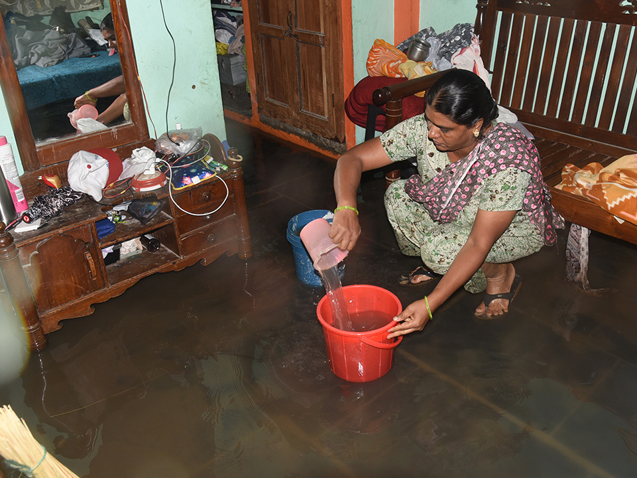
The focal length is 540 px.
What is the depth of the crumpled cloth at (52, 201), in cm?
266.0
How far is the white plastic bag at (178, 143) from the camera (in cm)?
314.5
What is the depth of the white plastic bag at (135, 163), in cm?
296.1
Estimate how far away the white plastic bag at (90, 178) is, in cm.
271.3
